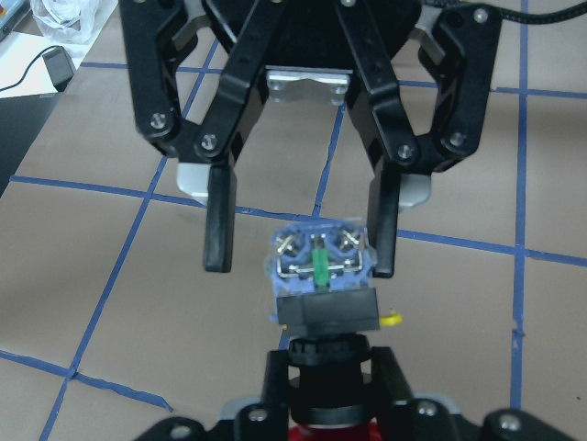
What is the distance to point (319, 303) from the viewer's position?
5.67 inches

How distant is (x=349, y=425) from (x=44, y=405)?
48.5 cm

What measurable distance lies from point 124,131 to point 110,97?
0.275ft

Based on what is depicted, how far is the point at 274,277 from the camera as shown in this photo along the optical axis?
15.0cm

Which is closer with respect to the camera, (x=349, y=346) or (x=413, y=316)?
(x=349, y=346)

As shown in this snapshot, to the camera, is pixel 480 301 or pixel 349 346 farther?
pixel 480 301

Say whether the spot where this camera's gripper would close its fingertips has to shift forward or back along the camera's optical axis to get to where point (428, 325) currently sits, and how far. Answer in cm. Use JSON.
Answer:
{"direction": "forward", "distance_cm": 29.8}

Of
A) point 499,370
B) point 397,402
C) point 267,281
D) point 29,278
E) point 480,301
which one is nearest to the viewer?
point 397,402

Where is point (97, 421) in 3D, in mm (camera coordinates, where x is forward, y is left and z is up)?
(464, 220, -221)

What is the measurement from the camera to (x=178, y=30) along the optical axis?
15.7 cm

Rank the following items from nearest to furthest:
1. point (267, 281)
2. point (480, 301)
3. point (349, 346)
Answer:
point (349, 346), point (480, 301), point (267, 281)

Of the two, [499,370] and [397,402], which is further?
[499,370]

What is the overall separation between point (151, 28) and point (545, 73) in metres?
0.607

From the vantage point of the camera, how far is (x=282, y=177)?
57.3 cm

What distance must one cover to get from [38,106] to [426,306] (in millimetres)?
690

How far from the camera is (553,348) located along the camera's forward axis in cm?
43.1

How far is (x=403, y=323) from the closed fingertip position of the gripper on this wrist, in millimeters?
325

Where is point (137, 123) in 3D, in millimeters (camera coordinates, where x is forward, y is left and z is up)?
(145, 55, 33)

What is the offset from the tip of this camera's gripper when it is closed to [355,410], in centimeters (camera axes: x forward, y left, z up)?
(-2.5, -0.7, -0.2)

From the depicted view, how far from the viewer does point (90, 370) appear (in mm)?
491

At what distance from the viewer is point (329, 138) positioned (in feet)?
1.937

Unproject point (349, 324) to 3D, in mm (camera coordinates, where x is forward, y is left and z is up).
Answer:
(144, -18, -36)

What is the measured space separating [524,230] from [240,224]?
34.1 centimetres

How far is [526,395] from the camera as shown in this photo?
1.364 feet

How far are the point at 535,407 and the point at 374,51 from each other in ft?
1.346

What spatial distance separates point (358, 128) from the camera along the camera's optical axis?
16.3 centimetres

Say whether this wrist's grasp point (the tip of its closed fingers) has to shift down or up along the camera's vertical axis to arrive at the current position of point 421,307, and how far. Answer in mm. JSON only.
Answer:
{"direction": "down", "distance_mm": 38}
